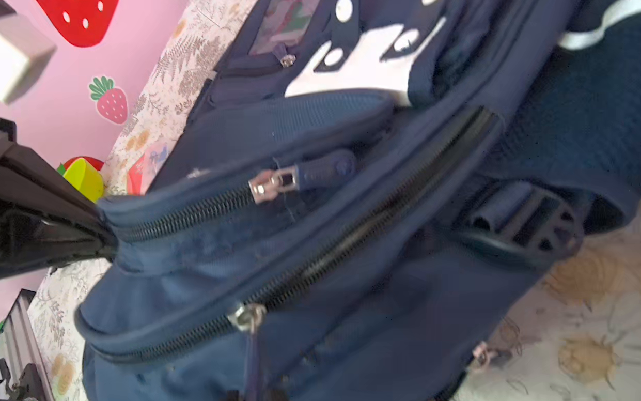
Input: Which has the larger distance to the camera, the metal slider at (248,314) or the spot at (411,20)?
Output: The spot at (411,20).
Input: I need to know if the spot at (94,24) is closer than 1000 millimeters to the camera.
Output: Yep.
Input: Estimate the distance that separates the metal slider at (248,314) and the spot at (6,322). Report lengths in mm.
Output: Approx. 774 millimeters.
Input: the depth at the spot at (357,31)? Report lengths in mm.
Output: Approx. 252 millimeters.
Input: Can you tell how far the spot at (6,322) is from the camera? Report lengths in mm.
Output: Approx. 576 millimeters.
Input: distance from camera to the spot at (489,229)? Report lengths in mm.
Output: Approx. 150 millimeters.
